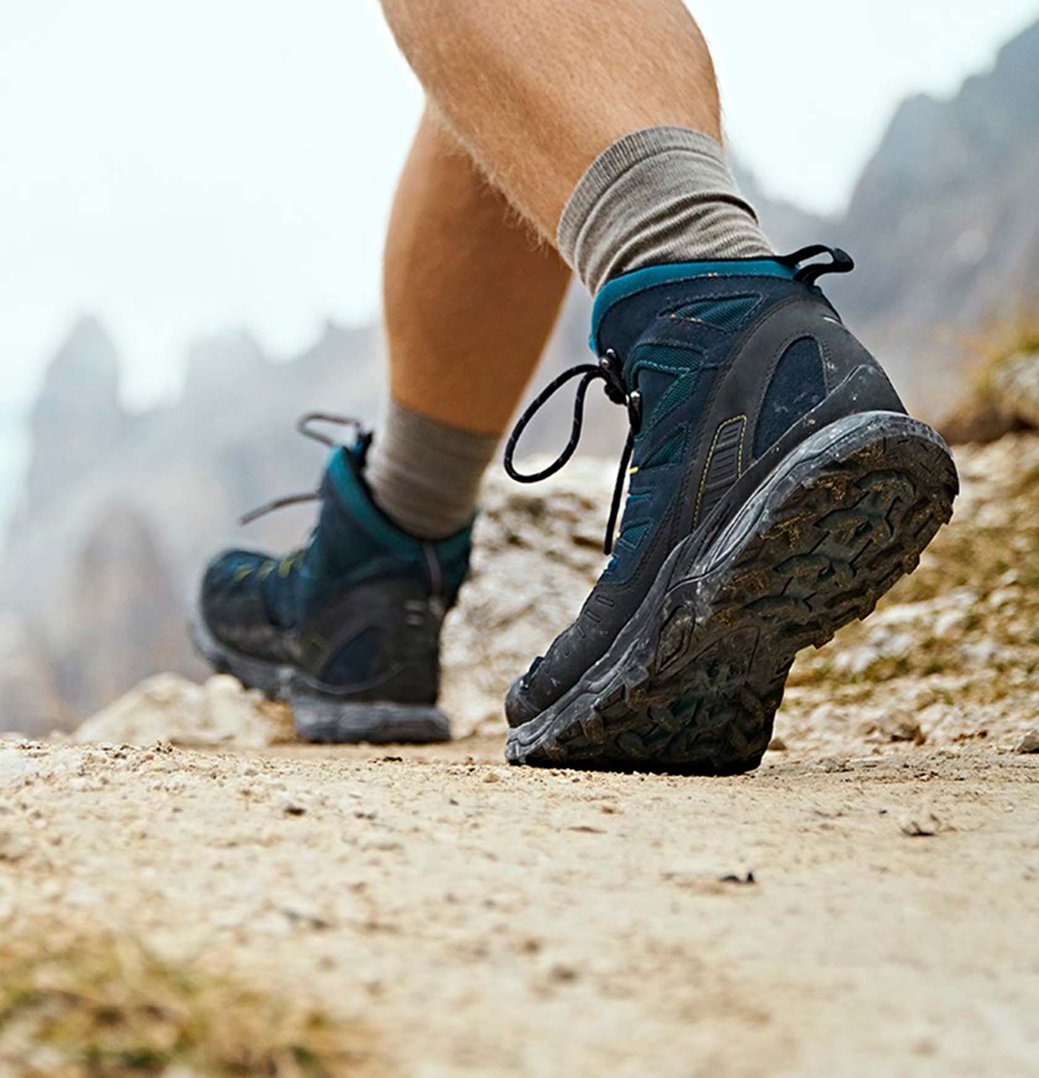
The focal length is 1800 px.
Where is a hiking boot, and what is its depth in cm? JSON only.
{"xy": [725, 513], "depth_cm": 84.7}
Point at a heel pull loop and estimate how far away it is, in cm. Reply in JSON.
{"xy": [818, 267], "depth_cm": 88.1}
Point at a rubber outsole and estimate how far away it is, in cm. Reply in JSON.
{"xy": [751, 606], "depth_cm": 83.3}
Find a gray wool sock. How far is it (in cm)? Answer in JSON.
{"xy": [655, 207], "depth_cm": 87.0}
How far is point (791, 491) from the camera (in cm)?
80.7
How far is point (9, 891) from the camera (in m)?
0.62
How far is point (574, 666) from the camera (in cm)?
90.2
